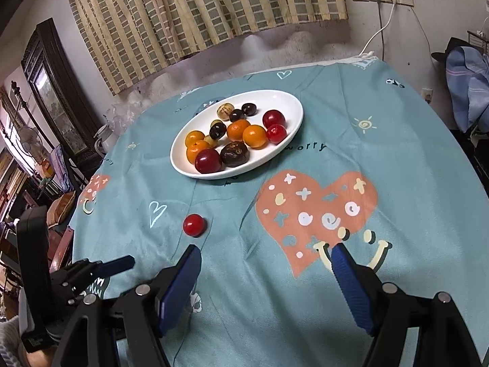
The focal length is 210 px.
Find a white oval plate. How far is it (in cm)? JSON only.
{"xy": [267, 100], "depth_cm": 40.7}
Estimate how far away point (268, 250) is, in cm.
22.5
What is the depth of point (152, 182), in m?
0.369
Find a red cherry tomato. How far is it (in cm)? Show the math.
Position in the image: (194, 222)
Opposite edges: (194, 213), (194, 237)
Span in pixels = 237 - 213 = 24 px
Physical span: about 3.1 cm
Depth = focal length * physical span / span in pixels = 210 * 3.1 / 24 = 27.1 cm
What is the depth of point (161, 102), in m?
0.687
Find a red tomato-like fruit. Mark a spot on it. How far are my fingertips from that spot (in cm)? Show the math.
Where the fingertips would meet: pixel (269, 250), depth: about 12.9 cm
Red tomato-like fruit: pixel (273, 117), depth: about 32.6 cm
Ahead = object depth - fingertip depth = 32.6 - 12.9 = 19.7 cm
Right of the fingertips: about 0.8 cm
Down from the fingertips: about -16.0 cm
Distance = sqrt(ahead^2 + right^2 + down^2) = sqrt(19.7^2 + 0.8^2 + (-16.0)^2) = 25.4 cm
